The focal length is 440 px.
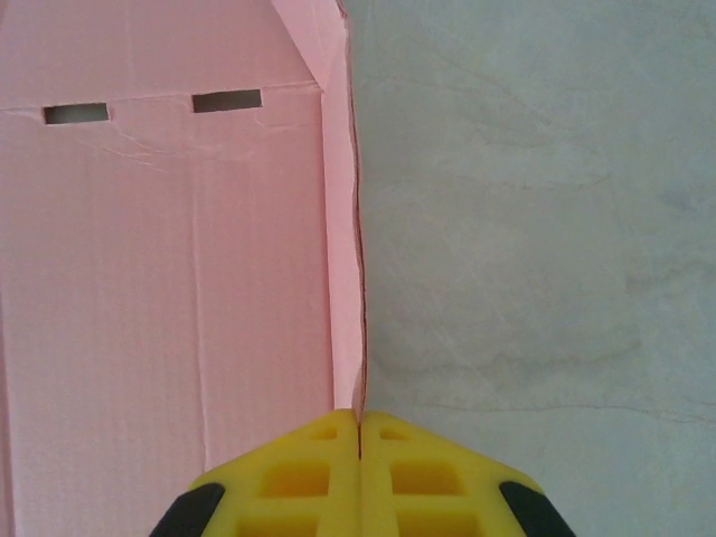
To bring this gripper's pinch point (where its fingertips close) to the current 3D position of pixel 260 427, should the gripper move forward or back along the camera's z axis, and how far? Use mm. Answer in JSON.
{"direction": "forward", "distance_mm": 40}

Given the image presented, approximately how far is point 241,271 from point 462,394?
0.082 m

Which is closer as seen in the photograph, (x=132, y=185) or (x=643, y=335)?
(x=132, y=185)

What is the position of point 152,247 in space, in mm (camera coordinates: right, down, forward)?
(-58, -6, 128)

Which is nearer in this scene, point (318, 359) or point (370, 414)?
point (370, 414)

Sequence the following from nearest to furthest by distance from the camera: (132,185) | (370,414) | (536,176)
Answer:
(370,414), (132,185), (536,176)

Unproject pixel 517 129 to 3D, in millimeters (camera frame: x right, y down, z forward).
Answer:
(55, -47, 147)

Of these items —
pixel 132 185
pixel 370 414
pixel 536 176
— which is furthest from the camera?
pixel 536 176

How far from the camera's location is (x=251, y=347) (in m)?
0.131

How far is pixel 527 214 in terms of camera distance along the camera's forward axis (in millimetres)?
147

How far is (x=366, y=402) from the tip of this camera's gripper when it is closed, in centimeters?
5.0

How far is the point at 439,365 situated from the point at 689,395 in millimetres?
93

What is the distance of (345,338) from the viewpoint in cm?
12.9

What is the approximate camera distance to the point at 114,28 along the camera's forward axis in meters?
0.126

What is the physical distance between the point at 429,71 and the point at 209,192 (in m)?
0.081

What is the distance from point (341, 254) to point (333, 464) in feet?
0.237

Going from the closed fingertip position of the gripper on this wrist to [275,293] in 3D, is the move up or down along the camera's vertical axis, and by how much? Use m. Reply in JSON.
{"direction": "up", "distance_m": 0.028}

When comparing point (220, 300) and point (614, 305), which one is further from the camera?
point (614, 305)

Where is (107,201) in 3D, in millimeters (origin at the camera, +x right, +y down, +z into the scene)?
(-71, -20, 126)

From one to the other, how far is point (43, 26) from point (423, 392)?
0.159 meters

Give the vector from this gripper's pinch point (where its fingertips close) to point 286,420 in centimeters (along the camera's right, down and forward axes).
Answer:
(-2.1, 1.0, 4.0)

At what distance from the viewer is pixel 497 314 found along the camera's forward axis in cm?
14.6

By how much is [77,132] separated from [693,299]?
20.8 cm

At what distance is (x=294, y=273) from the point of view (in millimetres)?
131

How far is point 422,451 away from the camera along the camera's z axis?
0.236 feet

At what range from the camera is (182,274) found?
0.129 m

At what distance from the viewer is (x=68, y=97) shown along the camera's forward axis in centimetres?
12.5
